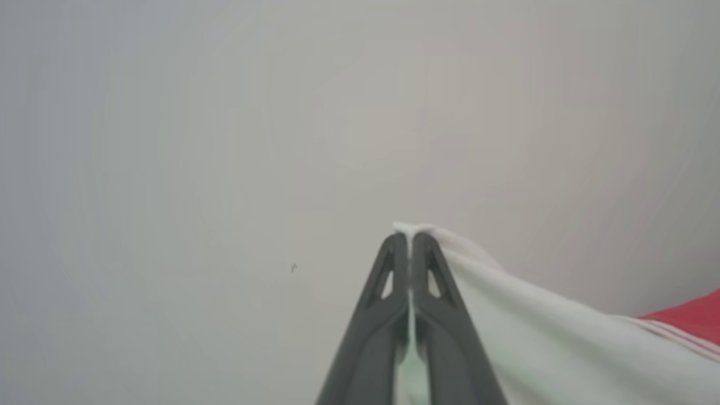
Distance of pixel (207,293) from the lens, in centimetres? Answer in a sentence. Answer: Pixel (207,293) sits about 40.5 centimetres away.
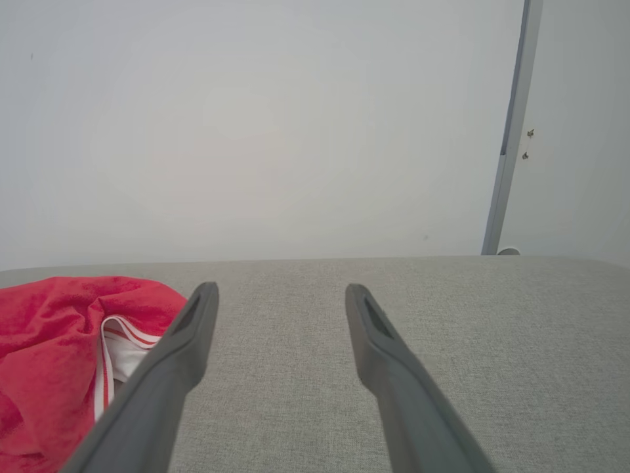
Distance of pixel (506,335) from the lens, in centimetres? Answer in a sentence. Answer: Pixel (506,335) sits about 30.8 centimetres away.
